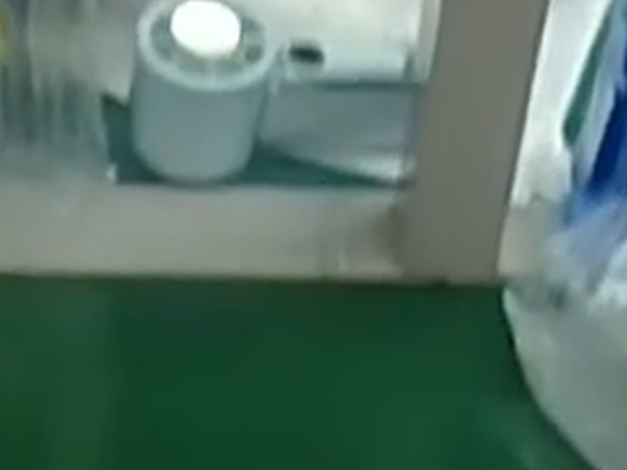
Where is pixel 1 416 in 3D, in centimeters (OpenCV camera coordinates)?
(-13.9, 8.1, 83.6)

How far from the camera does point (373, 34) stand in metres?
0.803

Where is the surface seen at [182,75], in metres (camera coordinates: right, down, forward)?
(-0.052, -0.064, 0.754)

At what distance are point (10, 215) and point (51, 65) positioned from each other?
6.6cm

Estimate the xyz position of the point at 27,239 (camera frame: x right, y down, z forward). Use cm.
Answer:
(-12.0, 0.2, 78.9)

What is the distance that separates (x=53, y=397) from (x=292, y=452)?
0.165m

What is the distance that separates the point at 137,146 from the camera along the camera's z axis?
0.783 m

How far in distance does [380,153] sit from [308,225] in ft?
0.165

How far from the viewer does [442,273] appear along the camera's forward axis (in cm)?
75.8

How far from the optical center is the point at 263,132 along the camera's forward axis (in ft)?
2.629

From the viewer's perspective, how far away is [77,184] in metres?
0.786

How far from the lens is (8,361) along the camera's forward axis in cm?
82.1

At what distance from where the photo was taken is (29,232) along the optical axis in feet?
2.587

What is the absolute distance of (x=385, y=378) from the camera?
0.929 metres

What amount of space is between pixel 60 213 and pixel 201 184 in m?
0.060

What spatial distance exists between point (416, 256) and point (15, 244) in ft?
0.553

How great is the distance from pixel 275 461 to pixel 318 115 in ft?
0.767

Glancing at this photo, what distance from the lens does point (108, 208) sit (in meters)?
0.790
